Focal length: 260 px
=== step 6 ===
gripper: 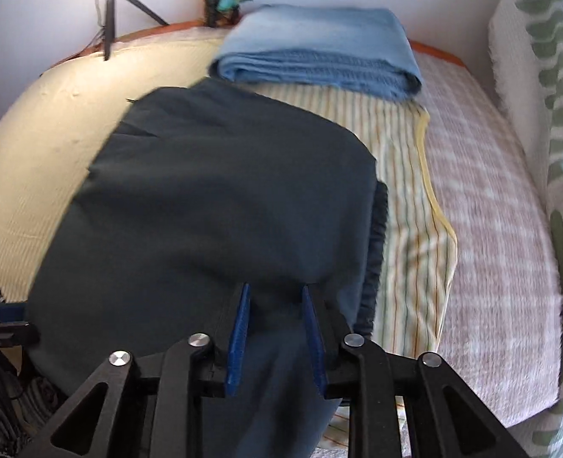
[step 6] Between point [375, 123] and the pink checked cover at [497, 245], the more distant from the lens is point [375, 123].
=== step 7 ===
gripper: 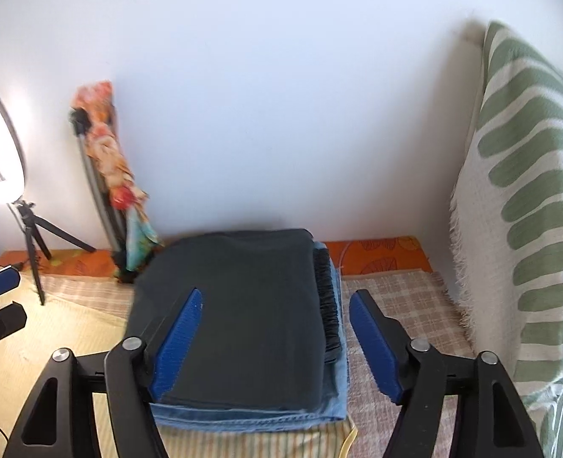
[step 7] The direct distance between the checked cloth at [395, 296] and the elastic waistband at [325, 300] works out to 165 mm.
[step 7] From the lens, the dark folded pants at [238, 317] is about 264 mm away.
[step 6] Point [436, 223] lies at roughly 196 mm from the camera.
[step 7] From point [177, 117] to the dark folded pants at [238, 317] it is 269 mm.
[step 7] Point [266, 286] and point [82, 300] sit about 360 mm from each other.
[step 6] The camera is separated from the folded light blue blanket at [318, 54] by 245 mm.
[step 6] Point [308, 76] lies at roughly 259 mm from the camera.
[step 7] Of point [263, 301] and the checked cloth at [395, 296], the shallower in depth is point [263, 301].
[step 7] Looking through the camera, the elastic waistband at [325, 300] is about 275 mm away.
